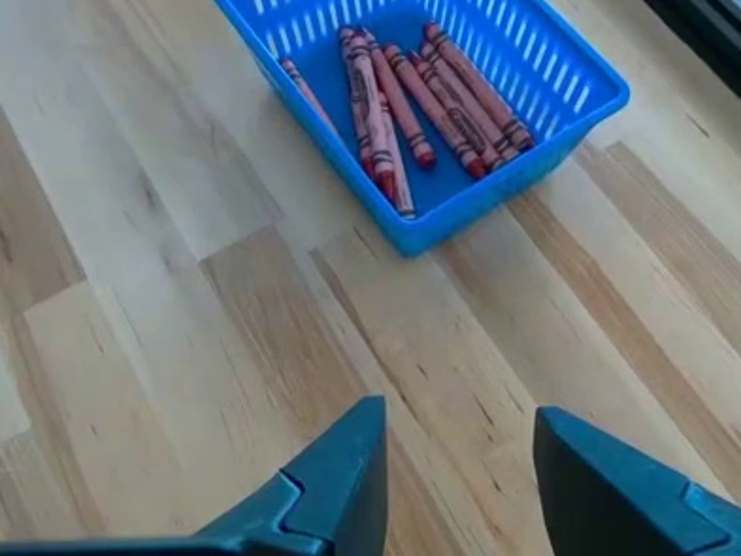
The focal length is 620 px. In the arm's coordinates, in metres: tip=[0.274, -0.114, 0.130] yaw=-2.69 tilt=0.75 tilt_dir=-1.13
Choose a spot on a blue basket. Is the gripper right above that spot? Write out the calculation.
Blue basket: pixel (564, 89)
Spot straight below the gripper: (443, 506)
Gap right in the picture ≈ 0.052 m
Gap up in the picture ≈ 0.172 m
Picture right, in the arm's axes = (cos(yaw), sin(yaw)) = (cos(-2.69), sin(-2.69)) = (-0.900, -0.436)
Picture up, in the arm's axes = (-sin(yaw), cos(yaw)) = (0.436, -0.900)
Move = gap right × picture right + gap up × picture up = 0.052 × (-0.900, -0.436) + 0.172 × (0.436, -0.900) = (0.028, -0.177) m
New position = tip + move = (0.274, -0.114) + (0.028, -0.177) = (0.302, -0.291) m
Distance to move = √(0.028² + (-0.177)²) = 0.179 m
Lined up (within 0.02 m)? 0.179 ≥ 0.02, so no
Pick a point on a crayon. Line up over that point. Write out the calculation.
Crayon: pixel (455, 57)
Spot straight below the gripper: (443, 506)
Gap right in the picture ≈ 0.007 m
Gap up in the picture ≈ 0.211 m
Picture right, in the arm's axes = (cos(yaw), sin(yaw)) = (cos(-2.69), sin(-2.69)) = (-0.900, -0.436)
Picture up, in the arm's axes = (-sin(yaw), cos(yaw)) = (0.436, -0.900)
Move = gap right × picture right + gap up × picture up = 0.007 × (-0.900, -0.436) + 0.211 × (0.436, -0.900) = (0.086, -0.193) m
New position = tip + move = (0.274, -0.114) + (0.086, -0.193) = (0.360, -0.307) m
Distance to move = √(0.086² + (-0.193)²) = 0.211 m
Lined up already (within 0.02 m)? 0.211 ≥ 0.02, so no
